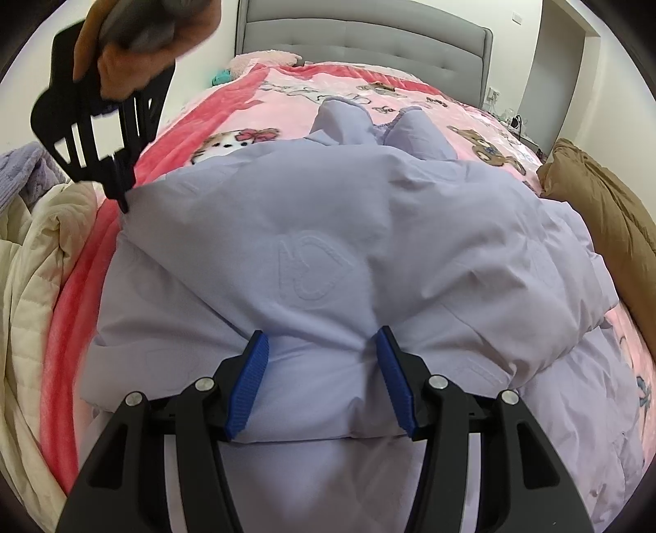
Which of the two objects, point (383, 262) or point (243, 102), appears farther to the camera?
point (243, 102)

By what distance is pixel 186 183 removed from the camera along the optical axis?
139 mm

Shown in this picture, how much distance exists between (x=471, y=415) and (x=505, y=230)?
0.364 feet

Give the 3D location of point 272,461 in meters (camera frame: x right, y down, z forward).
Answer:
(-0.024, 0.082, 0.089)

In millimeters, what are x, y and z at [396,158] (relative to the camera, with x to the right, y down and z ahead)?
(42, -72, 137)

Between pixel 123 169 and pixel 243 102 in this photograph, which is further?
pixel 243 102

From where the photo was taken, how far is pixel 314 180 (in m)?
0.133

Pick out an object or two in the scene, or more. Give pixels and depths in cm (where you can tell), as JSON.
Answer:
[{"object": "grey headboard", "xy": [369, 37]}, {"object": "pink cartoon blanket", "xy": [254, 110], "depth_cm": 44.1}, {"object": "large lavender puffer jacket", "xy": [328, 245], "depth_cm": 12.7}, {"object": "cream quilted garment", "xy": [29, 254]}, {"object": "brown garment", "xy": [606, 213]}]

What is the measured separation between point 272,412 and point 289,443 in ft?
0.059

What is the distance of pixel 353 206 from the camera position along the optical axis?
130 millimetres

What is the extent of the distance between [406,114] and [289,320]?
0.285 meters

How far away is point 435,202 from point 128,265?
198mm

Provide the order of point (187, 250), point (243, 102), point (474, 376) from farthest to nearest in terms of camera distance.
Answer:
point (243, 102) → point (187, 250) → point (474, 376)

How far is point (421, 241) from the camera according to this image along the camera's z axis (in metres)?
0.123

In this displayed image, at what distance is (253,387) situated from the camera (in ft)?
0.288

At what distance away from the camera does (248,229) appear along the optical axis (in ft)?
0.412

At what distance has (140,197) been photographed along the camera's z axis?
13.8 centimetres

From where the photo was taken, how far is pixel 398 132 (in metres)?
0.259
